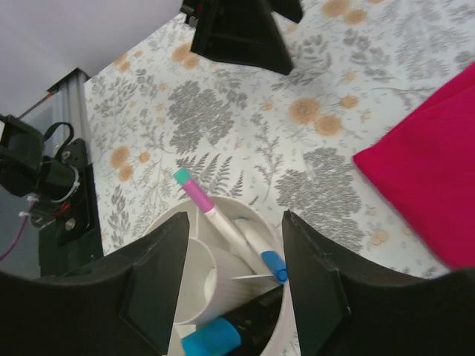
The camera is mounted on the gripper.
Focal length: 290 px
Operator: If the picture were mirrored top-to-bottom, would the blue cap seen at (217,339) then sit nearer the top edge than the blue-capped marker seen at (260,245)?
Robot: yes
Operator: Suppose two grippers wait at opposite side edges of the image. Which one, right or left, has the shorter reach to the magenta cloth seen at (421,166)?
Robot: right
